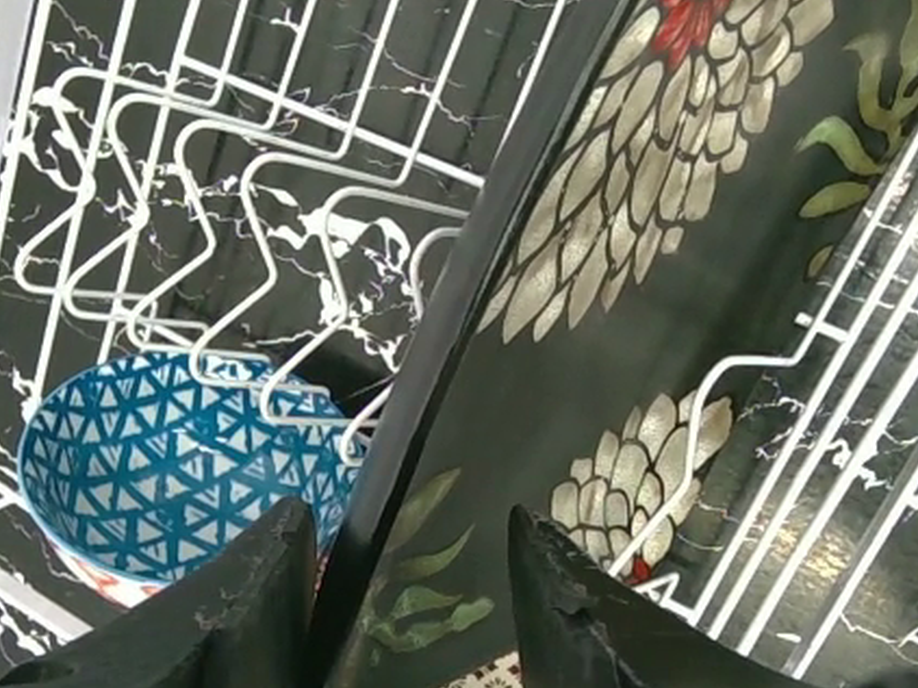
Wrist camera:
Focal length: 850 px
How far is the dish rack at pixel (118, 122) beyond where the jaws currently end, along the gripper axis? Roughly 26.3 centimeters.
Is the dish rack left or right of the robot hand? Left.
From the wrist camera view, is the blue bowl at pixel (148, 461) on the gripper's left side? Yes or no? Yes.
